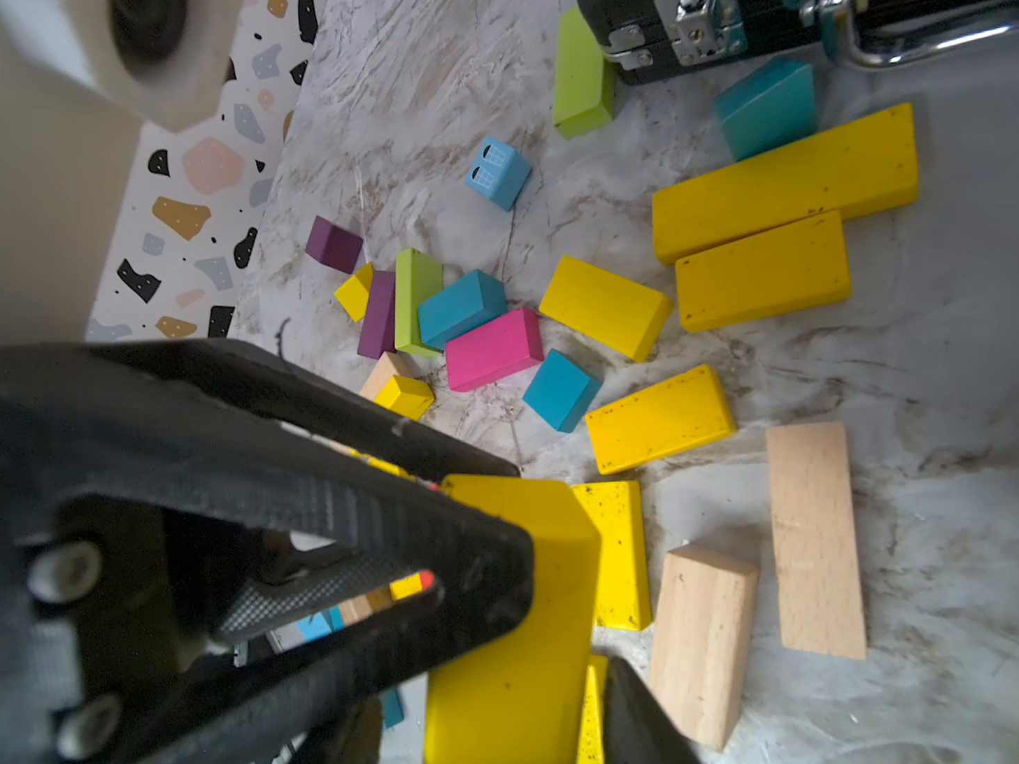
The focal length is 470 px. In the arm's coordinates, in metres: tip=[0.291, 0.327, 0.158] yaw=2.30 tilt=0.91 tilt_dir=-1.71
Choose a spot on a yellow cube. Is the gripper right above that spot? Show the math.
Yellow cube: at (611, 502)
Going straight down, the gripper lands at: (495, 685)
Error right in the image ≈ -0.032 m (measured in the arm's xy plane; from this camera angle, the point appears right of the landing spot)
Error up in the image ≈ 0.036 m
Image right, in the arm's axes = (cos(yaw), sin(yaw)) = (cos(2.30), sin(2.30)) = (-0.666, 0.746)
Image up, in the arm's axes = (-sin(yaw), cos(yaw)) = (-0.746, -0.666)
Move = error right × image right + error up × image up = -0.032 × (-0.666, 0.746) + 0.036 × (-0.746, -0.666) = (-0.006, -0.048) m
New position = tip + move = (0.291, 0.327) + (-0.006, -0.048) = (0.285, 0.279) m
Length of the move = √((-0.006)² + (-0.048)²) = 0.048 m
Lined up (within 0.02 m)? 0.048 ≥ 0.02, so no
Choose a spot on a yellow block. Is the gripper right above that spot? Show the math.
Yellow block: at (849, 170)
Going straight down, the gripper lands at: (495, 685)
Error right in the image ≈ 0.066 m
Error up in the image ≈ 0.146 m
Image right, in the arm's axes = (cos(yaw), sin(yaw)) = (cos(2.30), sin(2.30)) = (-0.666, 0.746)
Image up, in the arm's axes = (-sin(yaw), cos(yaw)) = (-0.746, -0.666)
Move = error right × image right + error up × image up = 0.066 × (-0.666, 0.746) + 0.146 × (-0.746, -0.666) = (-0.153, -0.048) m
New position = tip + move = (0.291, 0.327) + (-0.153, -0.048) = (0.138, 0.279) m
Length of the move = √((-0.153)² + (-0.048)²) = 0.160 m
Lined up (within 0.02 m)? 0.160 ≥ 0.02, so no
